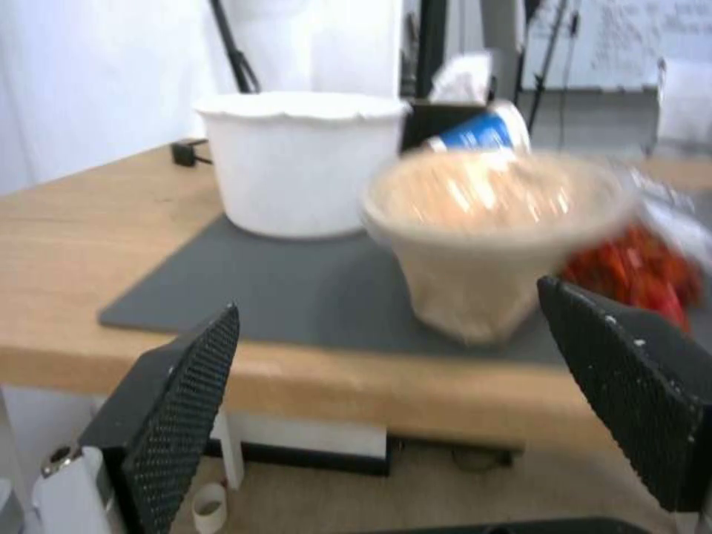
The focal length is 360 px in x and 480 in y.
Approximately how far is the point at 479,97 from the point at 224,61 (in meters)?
0.54

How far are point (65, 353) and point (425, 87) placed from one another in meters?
0.85

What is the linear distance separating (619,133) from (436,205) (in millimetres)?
2763

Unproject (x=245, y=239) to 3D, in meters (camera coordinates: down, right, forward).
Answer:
(-0.022, -0.104, 0.341)

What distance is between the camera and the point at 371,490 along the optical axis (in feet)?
3.45

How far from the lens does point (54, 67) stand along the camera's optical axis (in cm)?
80.4

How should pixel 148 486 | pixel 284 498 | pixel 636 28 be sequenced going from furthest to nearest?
1. pixel 636 28
2. pixel 284 498
3. pixel 148 486

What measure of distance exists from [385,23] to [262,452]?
0.96 m

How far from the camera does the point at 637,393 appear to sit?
0.254 feet

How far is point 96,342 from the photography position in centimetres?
21.3

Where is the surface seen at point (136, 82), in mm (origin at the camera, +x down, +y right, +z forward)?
(-313, -489, 800)

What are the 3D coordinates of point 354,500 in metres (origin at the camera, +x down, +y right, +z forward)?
(0.496, -0.002, 1.027)

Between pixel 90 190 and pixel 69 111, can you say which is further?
pixel 69 111

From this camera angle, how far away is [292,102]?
0.48 m

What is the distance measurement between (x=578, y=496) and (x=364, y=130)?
1149 millimetres

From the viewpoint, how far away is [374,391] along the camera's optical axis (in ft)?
0.63

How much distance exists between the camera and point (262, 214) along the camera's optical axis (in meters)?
0.33

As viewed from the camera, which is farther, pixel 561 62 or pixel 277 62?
pixel 561 62

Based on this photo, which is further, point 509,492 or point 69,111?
point 509,492

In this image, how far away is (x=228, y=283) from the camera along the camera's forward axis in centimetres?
27.1

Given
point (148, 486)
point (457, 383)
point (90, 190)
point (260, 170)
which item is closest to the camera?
point (148, 486)

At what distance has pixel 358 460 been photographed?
1.09 metres

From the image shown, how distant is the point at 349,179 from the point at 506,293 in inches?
6.96
